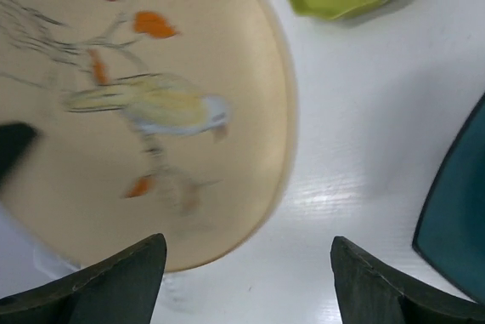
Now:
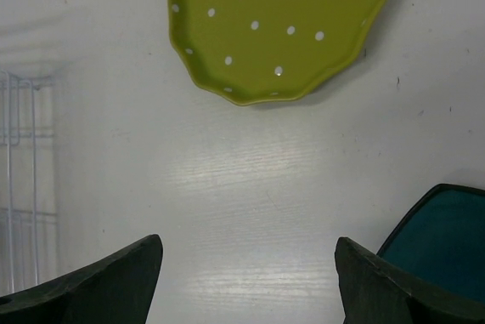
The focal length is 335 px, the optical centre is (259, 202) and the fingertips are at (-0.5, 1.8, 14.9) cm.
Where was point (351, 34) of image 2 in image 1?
out of view
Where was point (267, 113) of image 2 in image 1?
[357, 31]
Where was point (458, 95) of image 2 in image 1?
out of view
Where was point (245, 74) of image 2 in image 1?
out of view
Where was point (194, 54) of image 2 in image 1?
out of view
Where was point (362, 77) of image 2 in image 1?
out of view
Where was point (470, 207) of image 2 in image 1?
out of view
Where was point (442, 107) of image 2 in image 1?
out of view
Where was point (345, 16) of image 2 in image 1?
out of view
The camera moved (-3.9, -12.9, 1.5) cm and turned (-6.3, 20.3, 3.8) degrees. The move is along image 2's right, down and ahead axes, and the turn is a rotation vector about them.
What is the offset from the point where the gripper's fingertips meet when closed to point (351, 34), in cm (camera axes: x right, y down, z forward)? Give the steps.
Same point in image 1: out of view, so can't triangulate
Depth ≈ 25.9 cm
Right of the camera = (x - centre x) × depth / focal length = (351 - 259) × 25.9 / 335 = 7.1 cm
Down from the camera = (y - centre y) × depth / focal length = (34 - 202) × 25.9 / 335 = -13.0 cm
From the fingertips = (right, down, depth) - fingertips = (7.1, -13.0, 25.9) - (-0.5, 1.8, 14.9) = (7.6, -14.8, 11.0) cm
Would the fingertips close on that exact spot? no
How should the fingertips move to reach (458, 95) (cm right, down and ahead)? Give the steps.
Same point in image 1: out of view, so can't triangulate
Depth ≈ 24.4 cm
Right of the camera ≈ 14.7 cm
Down from the camera ≈ -7.9 cm
From the fingertips = (right, down, depth) - fingertips = (14.7, -7.9, 24.4) - (-0.5, 1.8, 14.9) = (15.2, -9.7, 9.5) cm
Would the fingertips close on that exact spot? no
